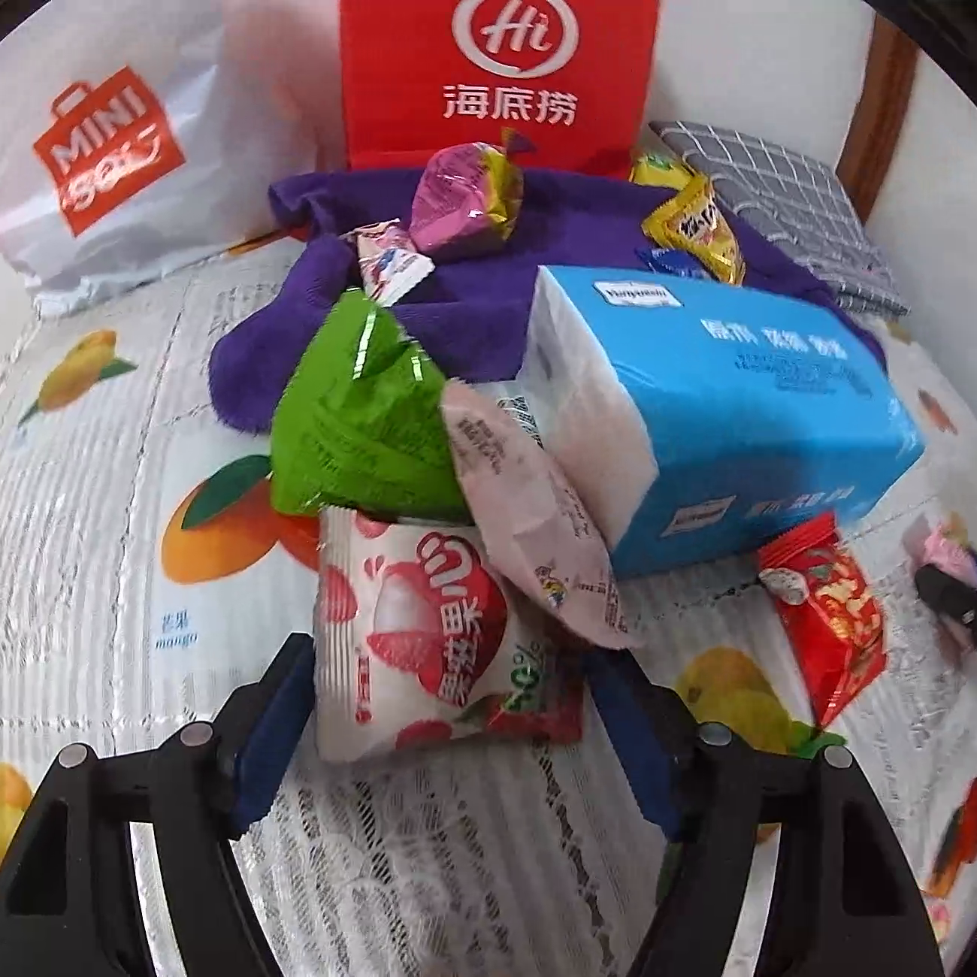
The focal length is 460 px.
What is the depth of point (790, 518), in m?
0.128
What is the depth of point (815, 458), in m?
0.102
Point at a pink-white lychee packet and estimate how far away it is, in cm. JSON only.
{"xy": [431, 649], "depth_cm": 10.6}
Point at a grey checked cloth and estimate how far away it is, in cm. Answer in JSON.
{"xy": [782, 192], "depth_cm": 30.5}
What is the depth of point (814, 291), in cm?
21.9
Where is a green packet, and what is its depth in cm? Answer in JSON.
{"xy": [356, 429], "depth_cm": 11.5}
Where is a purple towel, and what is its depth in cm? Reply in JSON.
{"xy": [469, 313], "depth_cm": 15.0}
